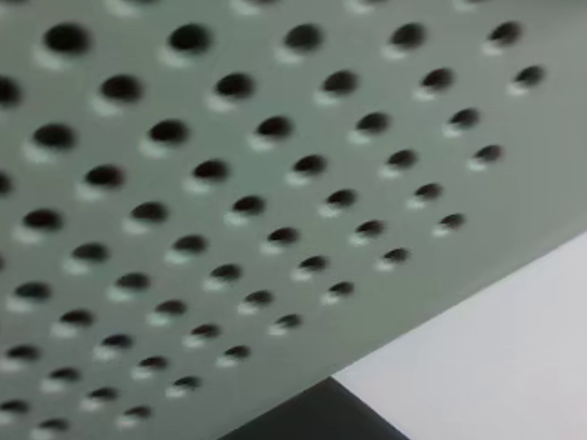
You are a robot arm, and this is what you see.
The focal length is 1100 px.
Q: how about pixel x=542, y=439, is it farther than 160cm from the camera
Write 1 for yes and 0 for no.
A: 0
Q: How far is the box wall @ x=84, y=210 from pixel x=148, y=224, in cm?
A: 1.1cm
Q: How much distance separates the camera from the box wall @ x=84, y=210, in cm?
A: 13.9cm
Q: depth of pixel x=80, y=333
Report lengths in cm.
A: 15.8cm
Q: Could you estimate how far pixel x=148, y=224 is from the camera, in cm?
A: 14.7cm
